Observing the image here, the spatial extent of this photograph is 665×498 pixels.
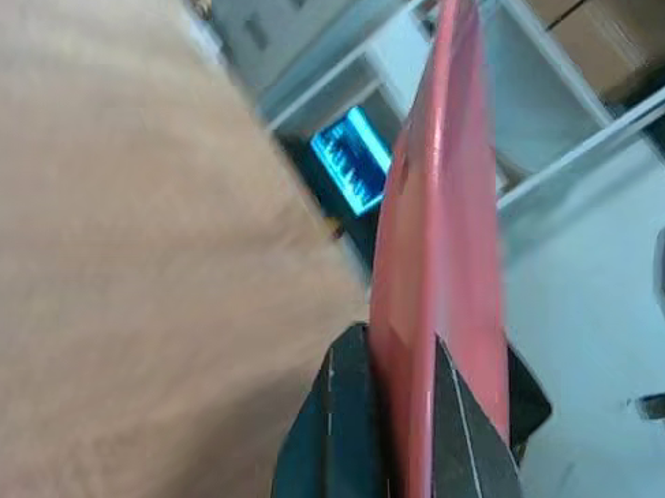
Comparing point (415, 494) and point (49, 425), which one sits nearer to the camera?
point (415, 494)

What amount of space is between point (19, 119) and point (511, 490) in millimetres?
216

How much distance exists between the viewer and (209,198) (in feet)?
0.902

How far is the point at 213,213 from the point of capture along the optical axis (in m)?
0.269

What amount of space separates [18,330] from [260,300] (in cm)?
11.2

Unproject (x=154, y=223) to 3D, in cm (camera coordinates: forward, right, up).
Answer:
(23.0, -7.4, 1.1)

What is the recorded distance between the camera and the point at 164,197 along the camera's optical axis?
0.811 ft

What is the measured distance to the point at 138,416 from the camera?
166 mm

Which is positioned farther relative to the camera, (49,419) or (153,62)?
(153,62)

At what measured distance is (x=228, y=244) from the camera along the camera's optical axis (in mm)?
261

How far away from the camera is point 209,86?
365 mm

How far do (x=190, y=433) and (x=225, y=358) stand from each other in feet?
0.125

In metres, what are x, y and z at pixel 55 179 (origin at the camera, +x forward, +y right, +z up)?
(0.204, -0.103, 0.026)

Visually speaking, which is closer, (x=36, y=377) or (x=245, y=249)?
(x=36, y=377)

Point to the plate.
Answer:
(437, 247)

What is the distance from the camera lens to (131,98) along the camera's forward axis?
277 millimetres

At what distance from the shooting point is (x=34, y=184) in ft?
0.642

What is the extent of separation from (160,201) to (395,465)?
0.649 feet
